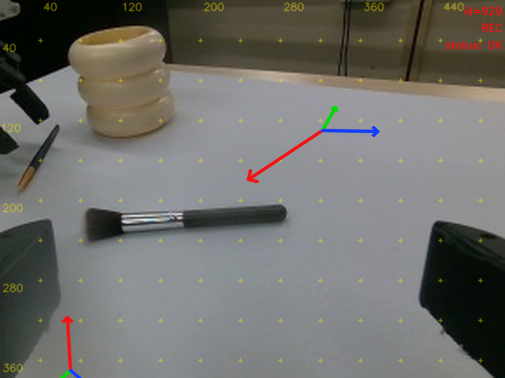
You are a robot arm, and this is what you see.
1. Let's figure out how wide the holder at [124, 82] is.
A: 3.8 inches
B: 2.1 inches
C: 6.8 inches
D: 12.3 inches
A
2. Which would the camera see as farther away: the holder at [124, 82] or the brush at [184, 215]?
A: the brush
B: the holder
B
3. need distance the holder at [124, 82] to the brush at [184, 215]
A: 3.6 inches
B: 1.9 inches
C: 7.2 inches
C
